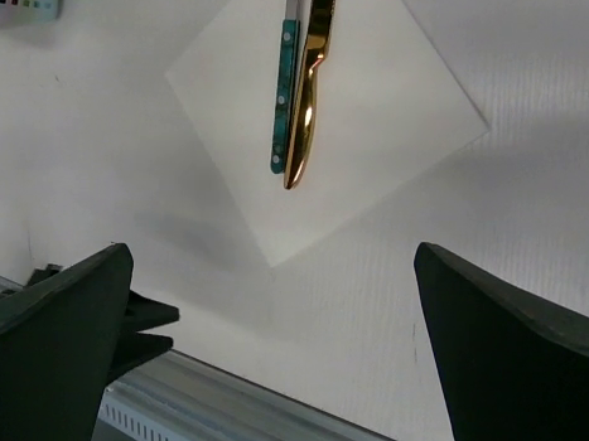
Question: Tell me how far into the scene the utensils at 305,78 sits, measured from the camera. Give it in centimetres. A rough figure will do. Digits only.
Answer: 36

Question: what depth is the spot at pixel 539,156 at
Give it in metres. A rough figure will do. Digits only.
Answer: 0.29

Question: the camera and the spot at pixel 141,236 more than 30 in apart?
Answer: no

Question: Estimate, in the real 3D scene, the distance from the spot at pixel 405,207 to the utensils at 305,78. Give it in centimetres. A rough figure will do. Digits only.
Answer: 12

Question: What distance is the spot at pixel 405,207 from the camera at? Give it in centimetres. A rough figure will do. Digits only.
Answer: 34

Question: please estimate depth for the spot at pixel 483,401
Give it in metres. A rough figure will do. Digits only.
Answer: 0.11

